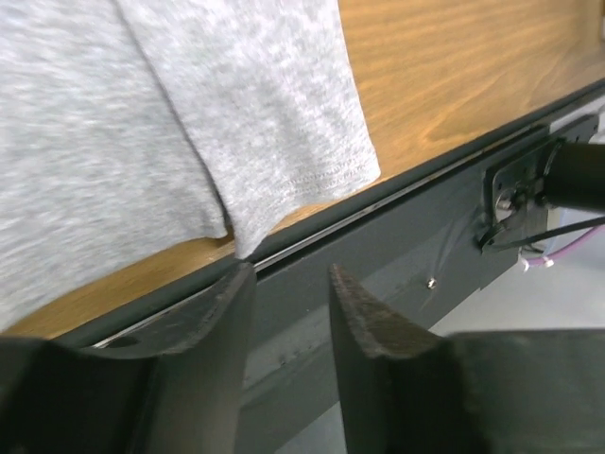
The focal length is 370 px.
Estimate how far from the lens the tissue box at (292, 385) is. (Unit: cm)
I can't answer that: there isn't a tissue box in the photo.

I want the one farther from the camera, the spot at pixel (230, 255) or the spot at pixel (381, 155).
the spot at pixel (381, 155)

